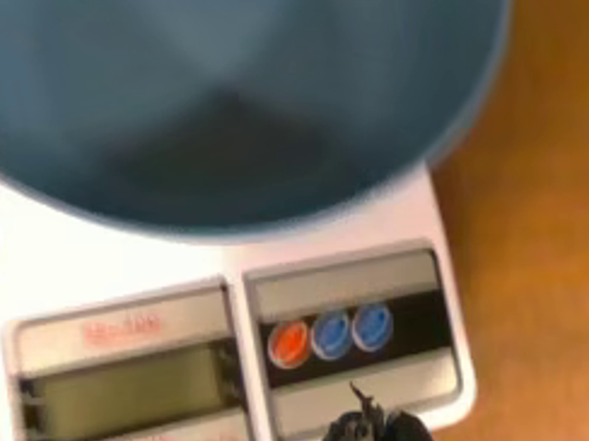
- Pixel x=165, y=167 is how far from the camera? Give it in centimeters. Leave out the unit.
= 24.9
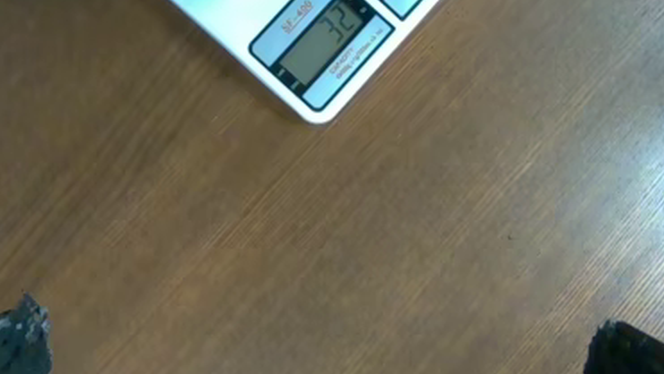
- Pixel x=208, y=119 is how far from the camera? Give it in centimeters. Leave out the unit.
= 34.3
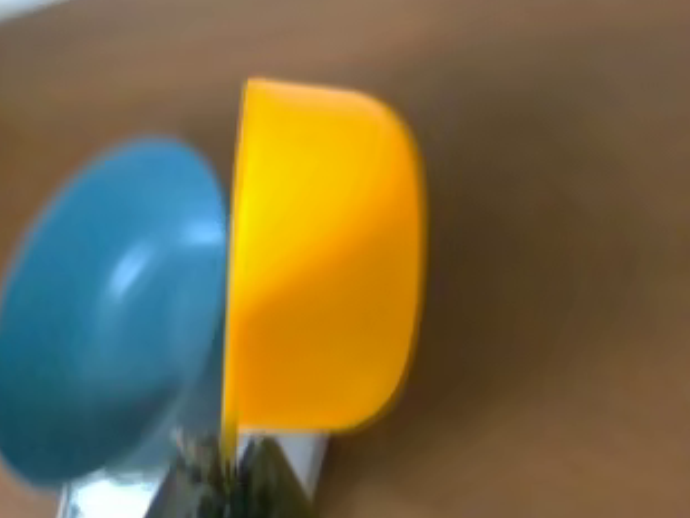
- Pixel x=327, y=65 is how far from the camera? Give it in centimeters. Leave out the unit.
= 45.4
